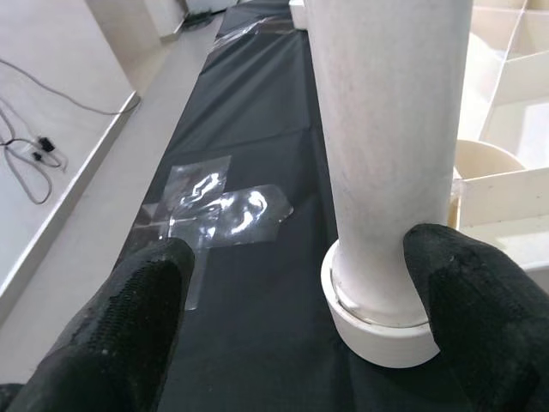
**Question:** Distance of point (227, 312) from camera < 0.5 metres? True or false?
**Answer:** true

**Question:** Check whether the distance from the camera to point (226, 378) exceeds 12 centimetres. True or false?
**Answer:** true

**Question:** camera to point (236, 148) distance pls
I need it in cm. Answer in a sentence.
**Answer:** The estimated depth of point (236, 148) from the camera is 33.3 centimetres.

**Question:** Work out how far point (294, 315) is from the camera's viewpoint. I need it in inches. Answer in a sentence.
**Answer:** Measured from the camera, point (294, 315) is 7.6 inches away.

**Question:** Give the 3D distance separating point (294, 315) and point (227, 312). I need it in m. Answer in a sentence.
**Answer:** The distance of point (294, 315) from point (227, 312) is about 0.039 metres.

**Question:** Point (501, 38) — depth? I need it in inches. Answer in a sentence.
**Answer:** Point (501, 38) has a depth from the camera of 12.6 inches.

